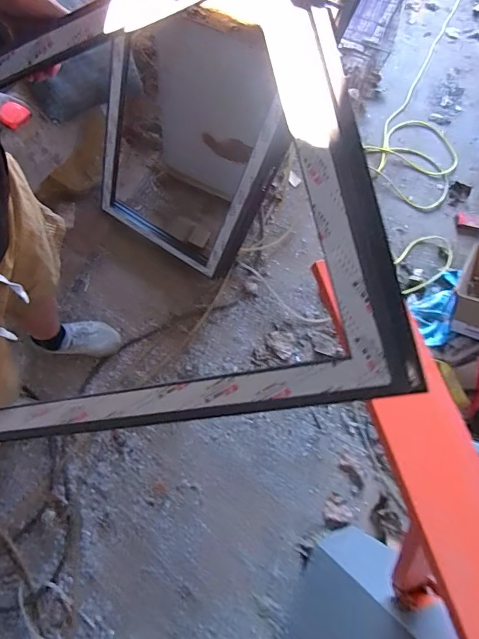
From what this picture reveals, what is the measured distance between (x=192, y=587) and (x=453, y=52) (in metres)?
2.386

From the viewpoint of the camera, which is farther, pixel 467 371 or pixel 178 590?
pixel 467 371

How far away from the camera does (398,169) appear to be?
1.743 meters

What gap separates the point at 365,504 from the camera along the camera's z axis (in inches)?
57.25

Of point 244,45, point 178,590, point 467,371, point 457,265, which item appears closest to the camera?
point 244,45

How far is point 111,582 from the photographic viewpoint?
1.340m

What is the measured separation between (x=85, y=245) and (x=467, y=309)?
1296mm

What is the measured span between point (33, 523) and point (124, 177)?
47.07 inches

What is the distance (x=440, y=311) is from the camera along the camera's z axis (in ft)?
5.215

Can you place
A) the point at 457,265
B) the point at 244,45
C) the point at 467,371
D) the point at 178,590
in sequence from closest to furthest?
the point at 244,45, the point at 178,590, the point at 467,371, the point at 457,265

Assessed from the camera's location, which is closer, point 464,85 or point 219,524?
point 219,524

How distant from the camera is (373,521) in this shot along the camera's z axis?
1.449 metres

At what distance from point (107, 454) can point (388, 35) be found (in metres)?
2.036

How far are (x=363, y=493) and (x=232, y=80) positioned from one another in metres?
1.262

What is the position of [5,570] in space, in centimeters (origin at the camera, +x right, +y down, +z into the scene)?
(-68.5, 70.4, 130.4)

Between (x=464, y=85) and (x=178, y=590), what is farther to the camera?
(x=464, y=85)

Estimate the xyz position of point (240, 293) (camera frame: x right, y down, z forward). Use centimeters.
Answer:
(-0.4, -10.9, 154.1)

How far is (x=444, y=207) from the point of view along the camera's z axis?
1.720m

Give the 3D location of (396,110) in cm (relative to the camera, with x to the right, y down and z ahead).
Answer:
(68.4, -93.0, 180.2)

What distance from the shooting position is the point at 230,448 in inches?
56.70

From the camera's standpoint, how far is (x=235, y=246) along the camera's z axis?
1.425m

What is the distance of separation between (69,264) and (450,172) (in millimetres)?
1565

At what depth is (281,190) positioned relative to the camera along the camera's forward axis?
64.68 inches
